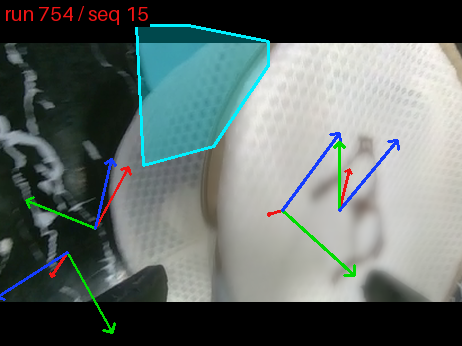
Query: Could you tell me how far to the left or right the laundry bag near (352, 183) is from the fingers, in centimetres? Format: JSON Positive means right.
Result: {"right_cm": 3.2}
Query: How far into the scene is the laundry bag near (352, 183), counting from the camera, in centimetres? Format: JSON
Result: {"result_cm": 16.8}
